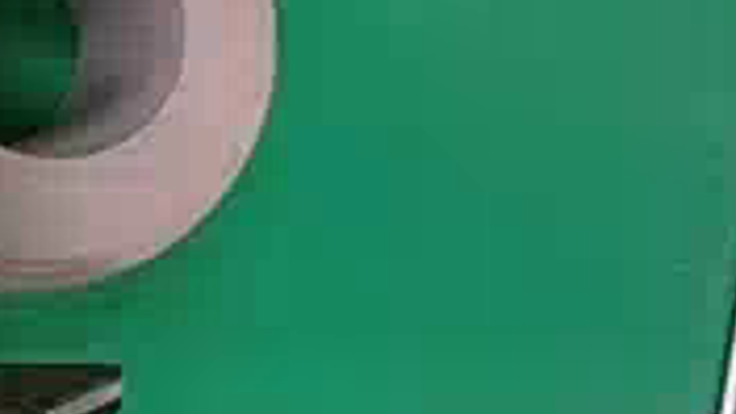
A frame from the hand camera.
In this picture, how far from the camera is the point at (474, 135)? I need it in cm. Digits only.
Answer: 31.4
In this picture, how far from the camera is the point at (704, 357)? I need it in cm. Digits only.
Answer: 44.0
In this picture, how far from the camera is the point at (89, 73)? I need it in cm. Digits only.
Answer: 21.4
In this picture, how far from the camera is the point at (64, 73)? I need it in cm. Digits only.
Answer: 22.2
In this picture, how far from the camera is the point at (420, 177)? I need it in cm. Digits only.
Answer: 29.9
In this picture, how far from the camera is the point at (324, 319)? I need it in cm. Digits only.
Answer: 27.9
